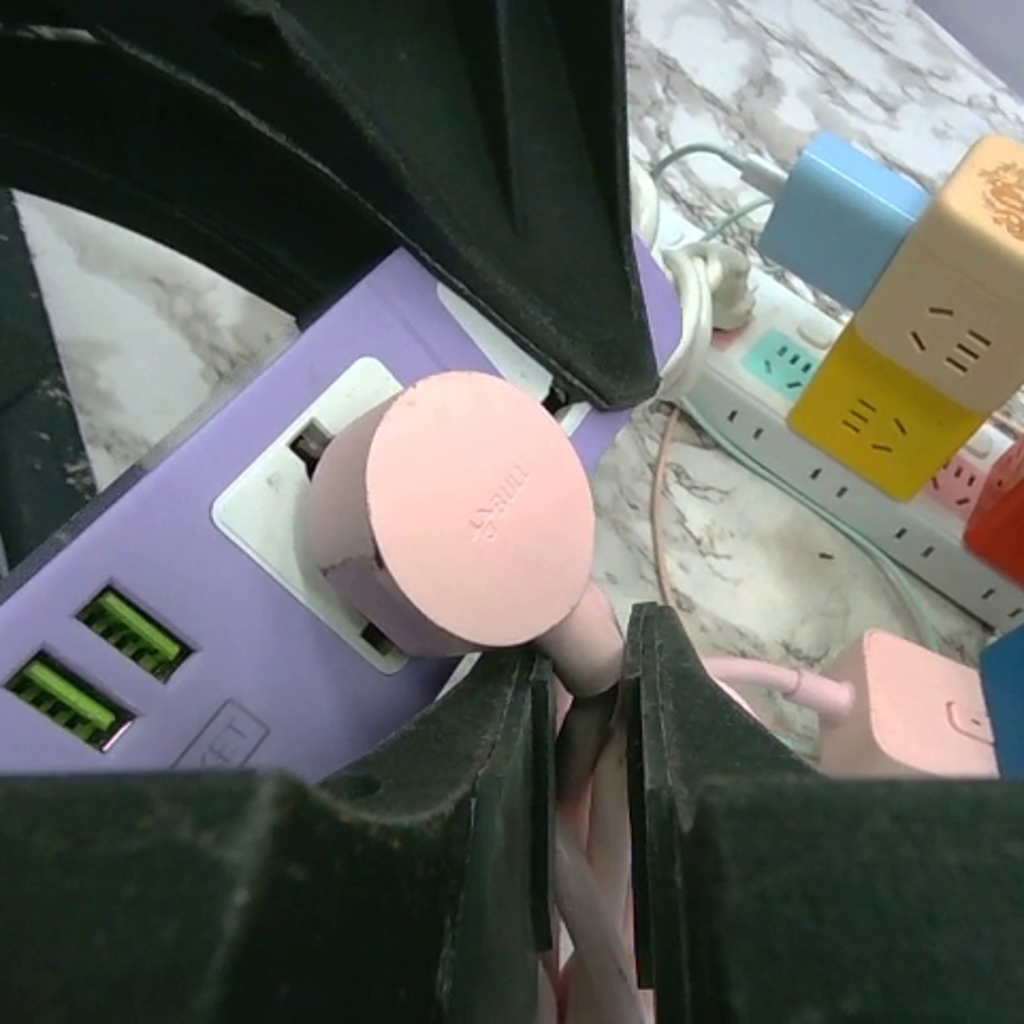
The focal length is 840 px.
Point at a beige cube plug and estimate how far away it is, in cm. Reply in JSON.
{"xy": [1008, 261], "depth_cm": 23.9}
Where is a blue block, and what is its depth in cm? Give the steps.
Location: (841, 218)
Endpoints: (803, 278), (876, 160)
Span in the image = sqrt((876 - 803)^2 + (278 - 160)^2) = 139 px
Actual span ≈ 4.3 cm
Distance from the camera = focal length * actual span / span in the image = 840 * 4.3 / 139 = 26.0 cm
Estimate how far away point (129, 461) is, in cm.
28.2
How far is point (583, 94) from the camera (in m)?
0.14
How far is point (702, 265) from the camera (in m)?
0.31
